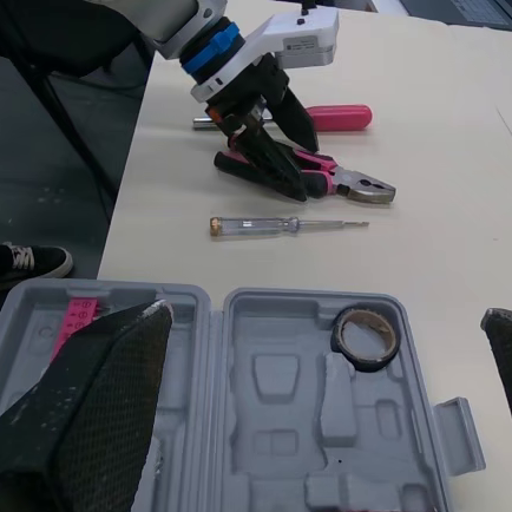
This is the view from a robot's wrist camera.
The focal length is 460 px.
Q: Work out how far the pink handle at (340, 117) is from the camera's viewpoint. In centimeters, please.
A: Approximately 44cm.
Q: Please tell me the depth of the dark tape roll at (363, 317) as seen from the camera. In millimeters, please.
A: Approximately 304mm.
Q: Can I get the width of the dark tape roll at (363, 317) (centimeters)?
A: Approximately 4cm.
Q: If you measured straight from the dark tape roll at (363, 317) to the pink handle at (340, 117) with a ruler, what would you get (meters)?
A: Approximately 0.23m.
